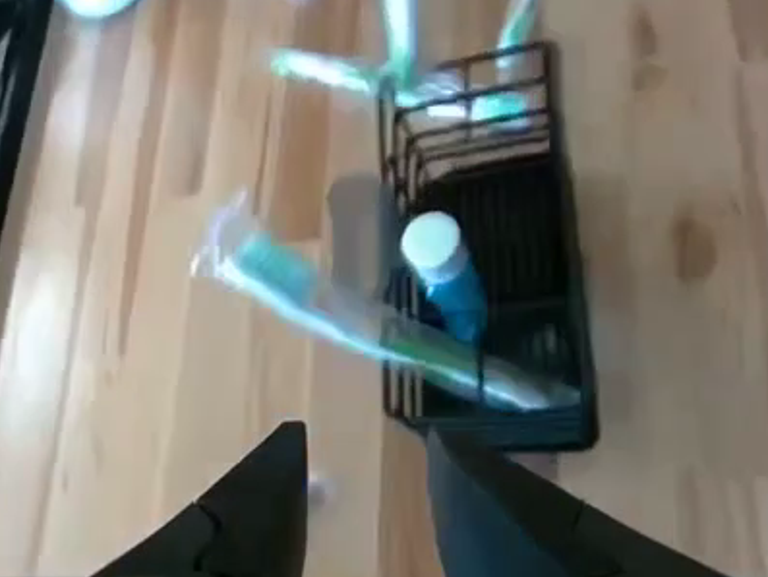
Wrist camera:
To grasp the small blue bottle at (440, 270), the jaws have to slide right.
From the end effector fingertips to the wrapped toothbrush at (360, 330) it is 12 cm.
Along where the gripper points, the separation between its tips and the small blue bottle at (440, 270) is 15 cm.
